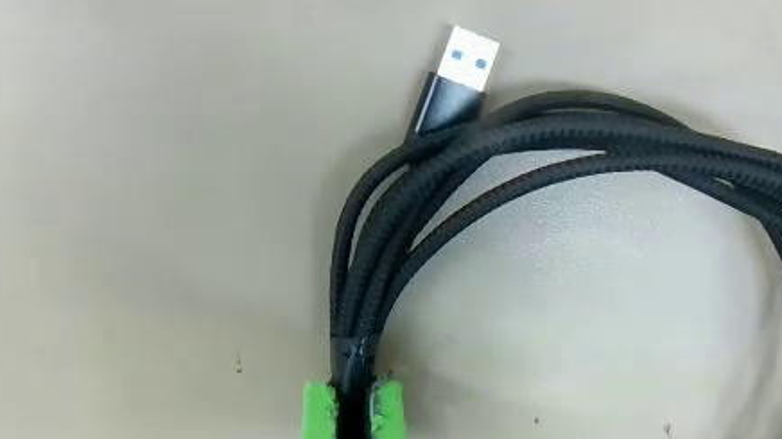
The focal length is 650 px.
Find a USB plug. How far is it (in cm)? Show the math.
Location: (451, 95)
Opposite edges: (427, 79), (483, 97)
Apparent size = sqrt((483 - 427)^2 + (97 - 79)^2) = 59 px
Actual size: about 1.4 cm
Depth = focal length * actual size / apparent size = 650 * 1.4 / 59 = 15.4 cm
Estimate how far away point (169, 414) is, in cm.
17.5
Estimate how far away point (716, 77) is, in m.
0.148
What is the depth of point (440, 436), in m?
0.174
